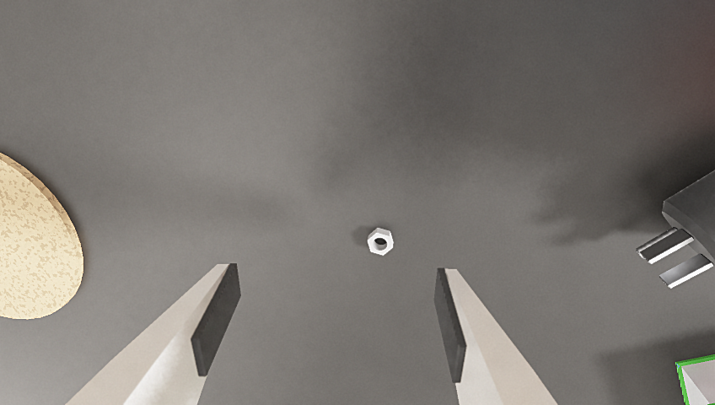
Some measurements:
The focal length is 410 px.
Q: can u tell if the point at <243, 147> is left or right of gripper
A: Left.
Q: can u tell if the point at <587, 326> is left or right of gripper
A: Right.
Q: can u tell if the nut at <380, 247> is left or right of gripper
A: Right.
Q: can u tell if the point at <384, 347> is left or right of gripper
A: Right.
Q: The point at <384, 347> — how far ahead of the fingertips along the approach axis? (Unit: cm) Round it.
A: Approximately 4 cm.
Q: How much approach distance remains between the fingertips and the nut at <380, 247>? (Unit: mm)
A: Approximately 43 mm.
